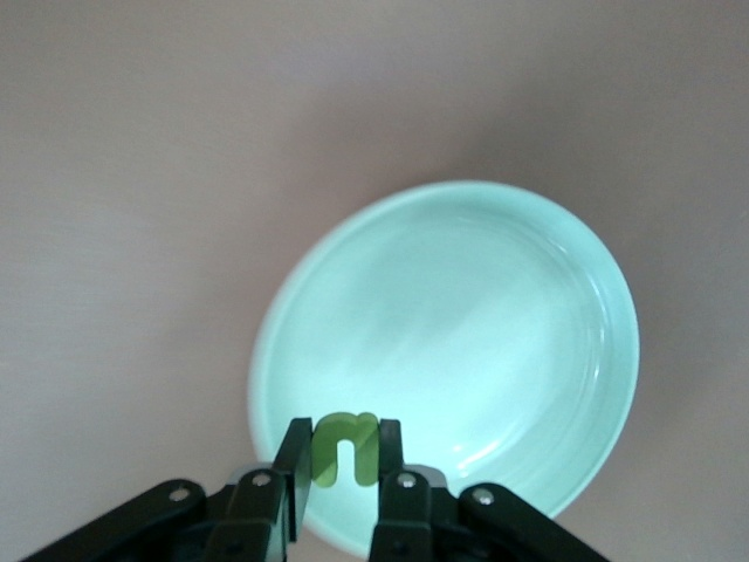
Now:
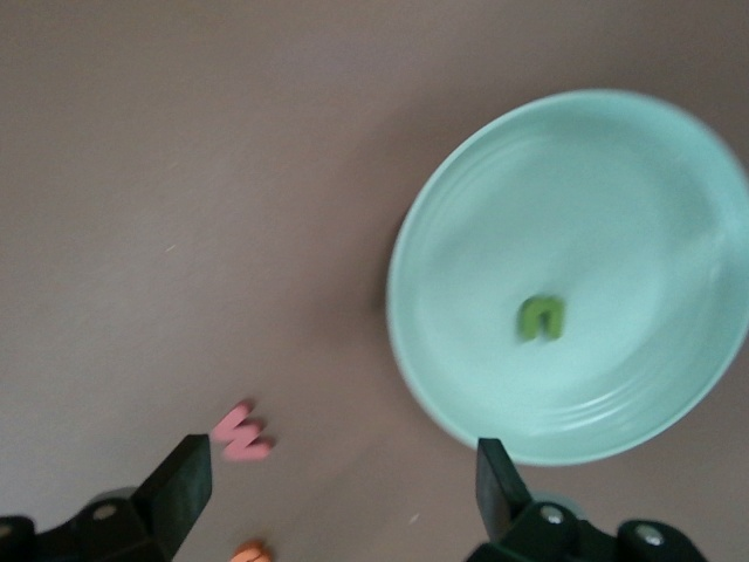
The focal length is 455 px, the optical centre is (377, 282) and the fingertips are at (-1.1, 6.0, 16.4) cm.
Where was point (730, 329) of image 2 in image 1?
[620, 396]
